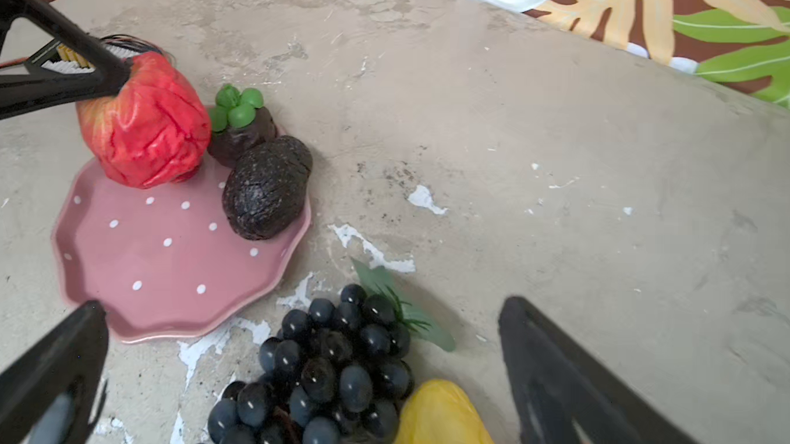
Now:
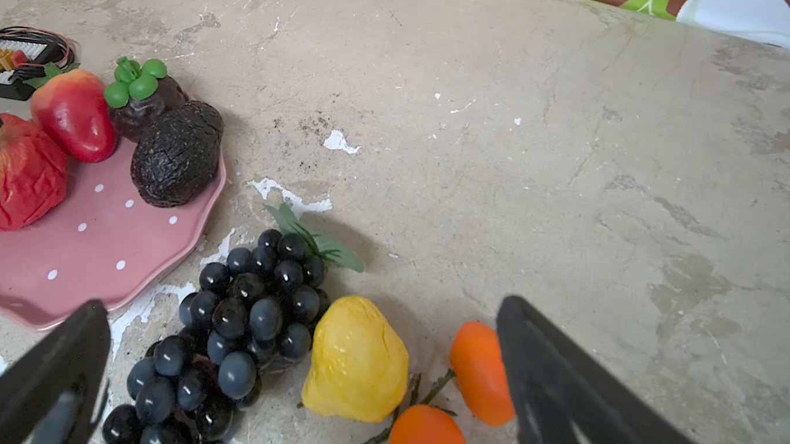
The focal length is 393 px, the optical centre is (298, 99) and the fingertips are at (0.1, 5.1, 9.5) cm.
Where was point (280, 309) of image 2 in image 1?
[370, 381]
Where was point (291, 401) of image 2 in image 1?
out of view
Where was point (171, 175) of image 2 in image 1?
[263, 210]
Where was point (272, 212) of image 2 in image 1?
[354, 264]
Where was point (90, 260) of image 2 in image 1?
[172, 278]
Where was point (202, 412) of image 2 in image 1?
out of view
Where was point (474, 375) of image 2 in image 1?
out of view
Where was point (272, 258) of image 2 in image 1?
[359, 318]
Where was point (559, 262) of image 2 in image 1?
[679, 389]
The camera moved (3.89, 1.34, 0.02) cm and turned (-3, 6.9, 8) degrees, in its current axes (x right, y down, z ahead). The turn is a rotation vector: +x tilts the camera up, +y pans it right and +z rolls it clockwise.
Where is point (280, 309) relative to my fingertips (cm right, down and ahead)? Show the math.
Match in image 1: (370, 381)
Lens distortion: small
Corrected for the turn = (370, 381) rotated by (3, -6.9, -8) degrees = (355, 337)
Parallax in x = 355 - 280 = 75 px
Pixels from centre = 355 - 298 = 57 px
Depth = (focal length · move right - pixels from centre · move ahead) / parallax = (393 · 3.89 - 57 · 0.02) / 75 = (1528.77 - 1.14) / 75 = 1527.63 / 75 = 20.4 cm
Right of the camera ≈ -0.9 cm
Down from the camera ≈ 10.2 cm
From the fingertips = (right, down, depth) - fingertips = (-0.9, 10.2, 20.4) - (0.1, 5.1, 9.5) = (-1.0, 5.1, 10.9) cm
Between the fingers? no
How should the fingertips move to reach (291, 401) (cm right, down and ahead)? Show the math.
Match in image 1: out of view, so can't triangulate
Depth ≈ 22.6 cm
Right of the camera ≈ -0.4 cm
Down from the camera ≈ 16.3 cm
From the fingertips = (right, down, depth) - fingertips = (-0.4, 16.3, 22.6) - (0.1, 5.1, 9.5) = (-0.5, 11.2, 13.1) cm
Between the fingers? no
